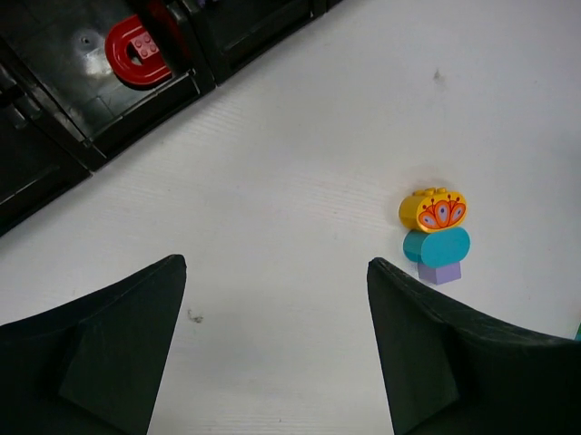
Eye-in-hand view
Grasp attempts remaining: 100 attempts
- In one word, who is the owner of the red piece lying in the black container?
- Unknown
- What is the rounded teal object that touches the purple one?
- It is a toy building brick.
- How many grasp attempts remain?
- There are 100 attempts remaining.
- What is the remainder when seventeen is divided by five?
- The remainder is two
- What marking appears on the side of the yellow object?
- An orange butterfly-like design
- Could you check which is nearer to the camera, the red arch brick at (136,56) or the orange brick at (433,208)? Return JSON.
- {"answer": "red arch brick"}
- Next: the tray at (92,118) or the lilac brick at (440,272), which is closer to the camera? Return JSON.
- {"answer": "tray"}
